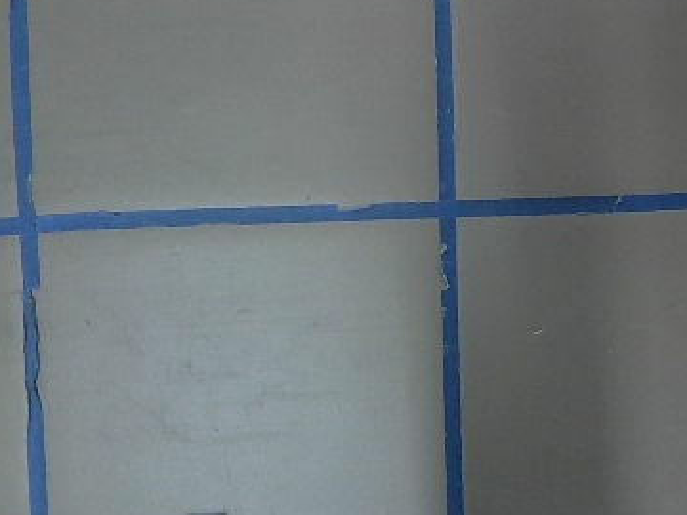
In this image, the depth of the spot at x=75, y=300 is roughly 0.526 m.
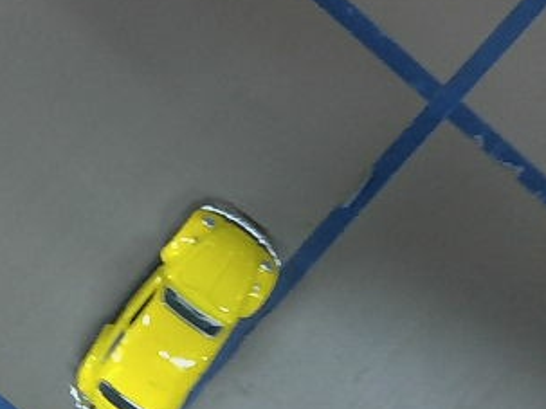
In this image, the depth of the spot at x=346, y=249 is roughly 0.359 m.
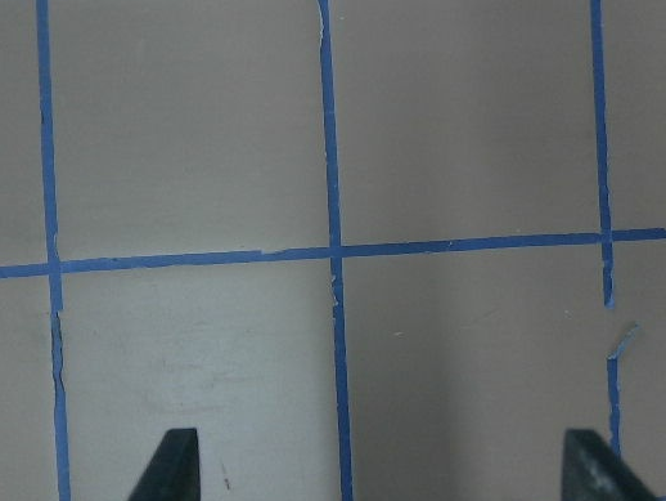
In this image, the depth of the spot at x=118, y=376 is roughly 0.513 m.
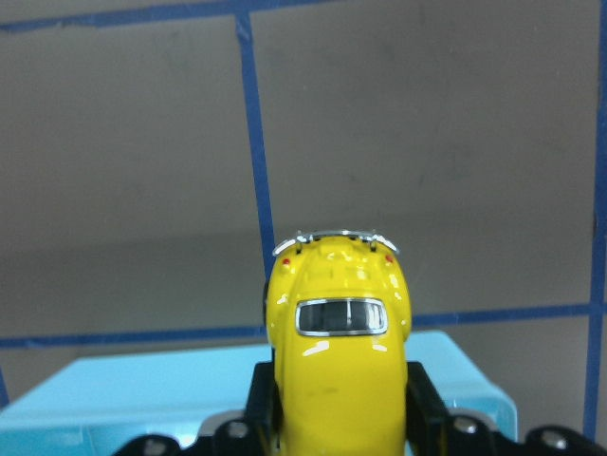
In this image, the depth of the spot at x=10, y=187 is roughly 0.332 m.
